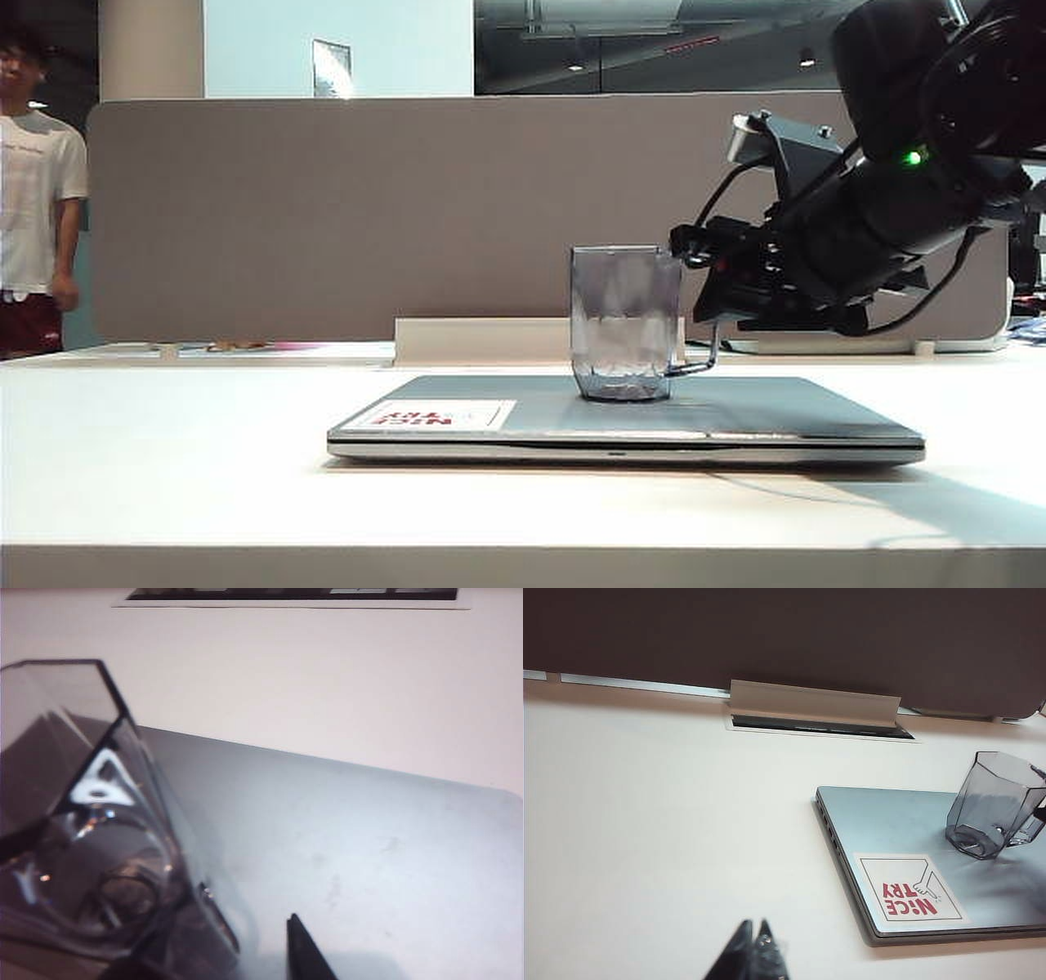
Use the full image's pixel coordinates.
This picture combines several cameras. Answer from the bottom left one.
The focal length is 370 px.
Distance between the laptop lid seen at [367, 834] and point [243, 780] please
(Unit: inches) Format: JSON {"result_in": 2.9}
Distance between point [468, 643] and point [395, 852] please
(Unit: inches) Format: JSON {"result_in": 8.3}
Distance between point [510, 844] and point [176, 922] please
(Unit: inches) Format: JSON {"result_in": 5.8}
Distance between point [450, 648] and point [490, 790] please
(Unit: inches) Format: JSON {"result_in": 6.2}
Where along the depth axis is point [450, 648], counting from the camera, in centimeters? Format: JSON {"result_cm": 28.8}
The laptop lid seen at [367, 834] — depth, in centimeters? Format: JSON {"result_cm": 17.5}
